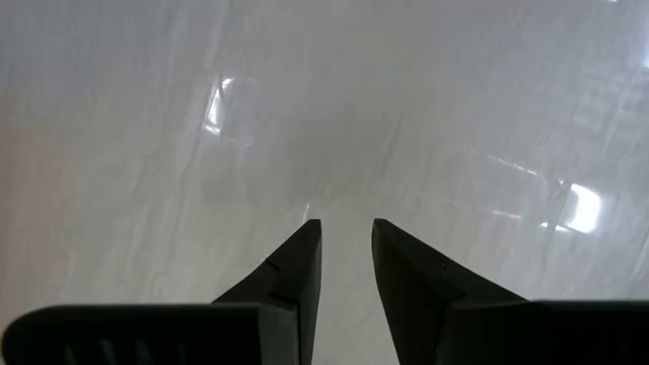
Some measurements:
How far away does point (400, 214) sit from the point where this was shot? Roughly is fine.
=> 222 mm
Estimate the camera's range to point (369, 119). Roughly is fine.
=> 209 mm
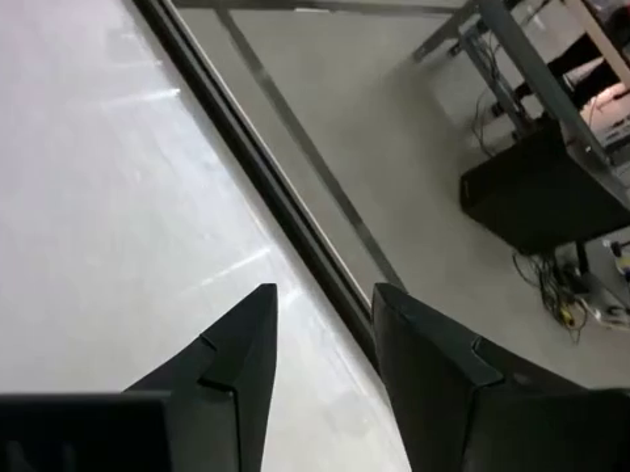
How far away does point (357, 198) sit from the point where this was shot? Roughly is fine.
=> 1817 mm
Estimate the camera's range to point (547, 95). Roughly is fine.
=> 2309 mm
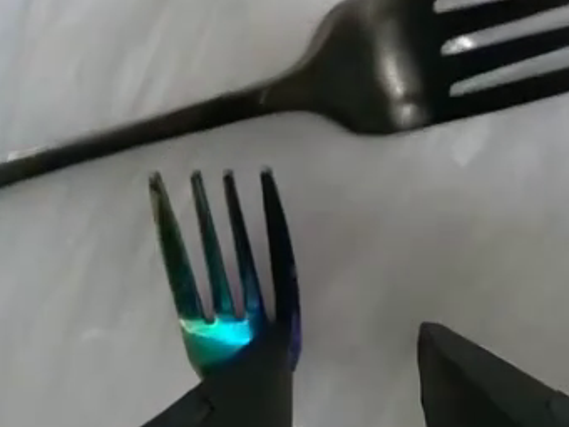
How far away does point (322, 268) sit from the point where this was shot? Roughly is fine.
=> 104 mm
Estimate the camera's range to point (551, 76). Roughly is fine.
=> 95 mm
